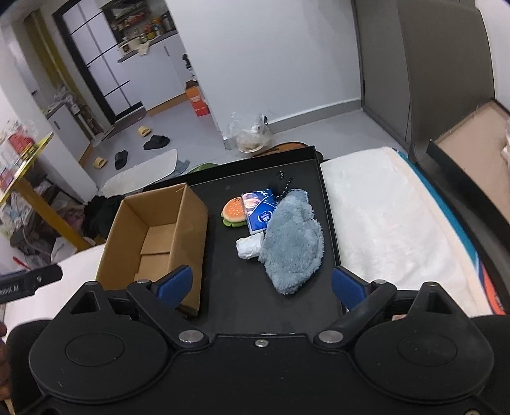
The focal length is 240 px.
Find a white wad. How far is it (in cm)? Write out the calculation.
Location: (250, 247)
Edges: (248, 237), (254, 257)
Size in the image = √((254 − 248)² + (257 − 237)²) = 21 px
Real size ≈ 3.2 cm
Depth = focal length × real size ÷ size in the image = 240 × 3.2 ÷ 21 = 36.6 cm
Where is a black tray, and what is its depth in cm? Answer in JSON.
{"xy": [286, 307], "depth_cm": 31.3}
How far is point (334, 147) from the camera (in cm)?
121.1
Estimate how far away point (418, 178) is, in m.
0.361
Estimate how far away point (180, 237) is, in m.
0.324
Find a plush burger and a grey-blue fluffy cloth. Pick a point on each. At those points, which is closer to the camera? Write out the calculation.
Plush burger: at (234, 211), depth ≈ 40.8 cm
Grey-blue fluffy cloth: at (294, 244), depth ≈ 30.7 cm
Depths: 30.7 < 40.8
Closer: grey-blue fluffy cloth
